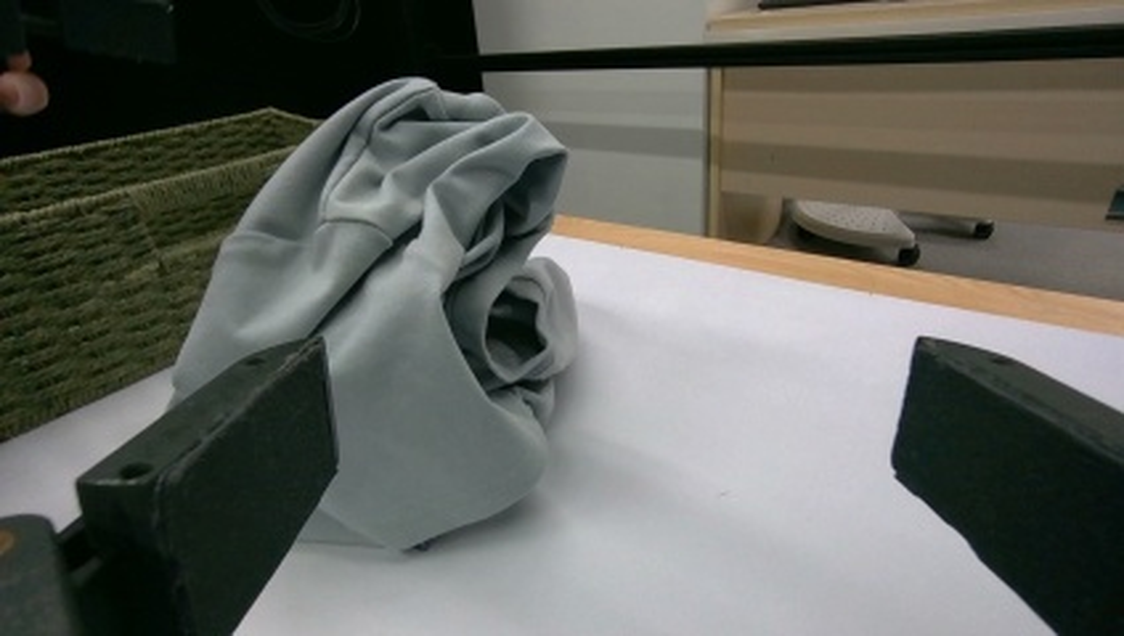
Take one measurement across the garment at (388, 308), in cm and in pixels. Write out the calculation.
Real span ≈ 19.3 cm
Endpoints: (323, 542), (450, 93)
Apparent span = √((450 - 323)² + (542 - 93)²) = 467 px
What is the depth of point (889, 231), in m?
1.748
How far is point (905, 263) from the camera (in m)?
1.759
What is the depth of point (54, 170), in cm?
51.7
